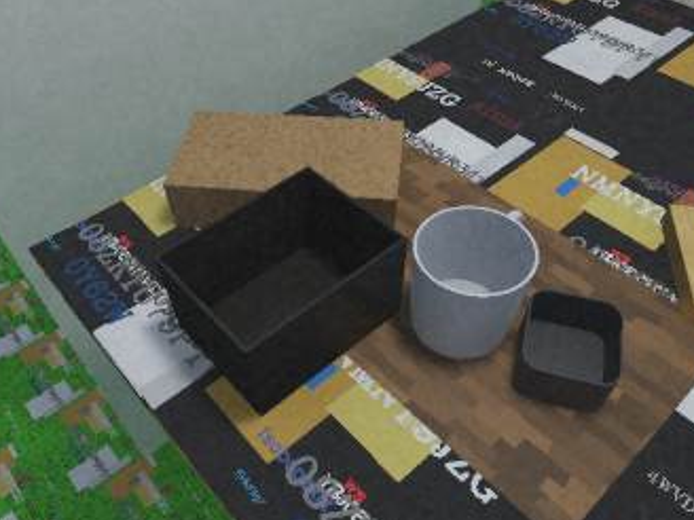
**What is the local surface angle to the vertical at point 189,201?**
Approx. 0°

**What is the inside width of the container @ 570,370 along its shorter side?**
Approx. 0.07 m

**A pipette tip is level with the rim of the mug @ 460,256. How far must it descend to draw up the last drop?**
Approx. 0.08 m

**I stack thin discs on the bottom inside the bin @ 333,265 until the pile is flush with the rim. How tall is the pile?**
Approx. 0.09 m

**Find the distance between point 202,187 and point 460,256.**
Approx. 0.25 m

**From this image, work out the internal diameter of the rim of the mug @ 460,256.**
Approx. 0.09 m

